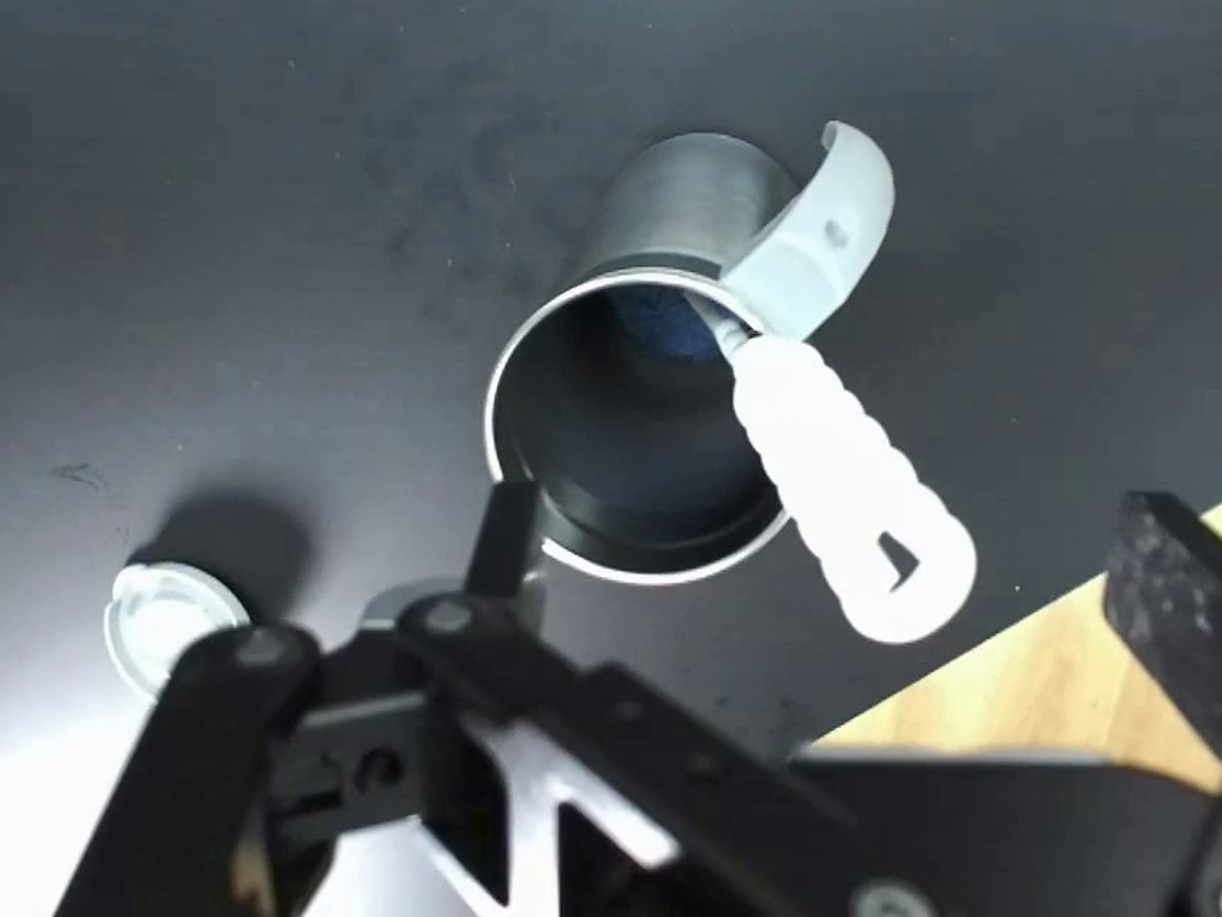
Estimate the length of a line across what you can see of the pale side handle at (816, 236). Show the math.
Actual size ~ 2.7 cm
Opposite edges: (781, 211), (866, 272)
Size in pixels = sqrt((866 - 781)**2 + (272 - 211)**2) = 105 px
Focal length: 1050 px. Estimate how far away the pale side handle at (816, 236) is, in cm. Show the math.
Depth = focal length * actual size / size in pixels = 1050 * 2.7 / 105 = 27.0 cm
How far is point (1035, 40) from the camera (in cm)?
43.3
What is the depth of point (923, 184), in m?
0.458
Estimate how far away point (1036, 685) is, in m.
1.395
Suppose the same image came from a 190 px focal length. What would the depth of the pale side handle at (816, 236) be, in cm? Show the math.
Depth = focal length * actual size / size in pixels = 190 * 2.7 / 105 = 4.9 cm
